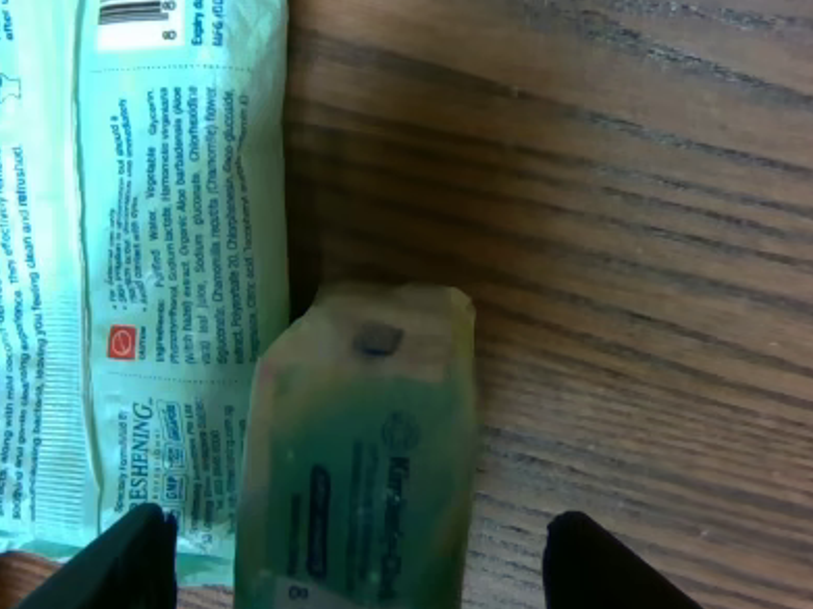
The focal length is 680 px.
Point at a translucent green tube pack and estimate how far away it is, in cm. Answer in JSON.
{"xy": [354, 447], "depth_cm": 7.6}
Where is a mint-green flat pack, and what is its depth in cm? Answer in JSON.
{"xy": [117, 237], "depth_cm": 10.4}
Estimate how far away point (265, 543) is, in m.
0.079
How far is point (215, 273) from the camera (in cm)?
10.1
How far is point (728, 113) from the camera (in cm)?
10.7
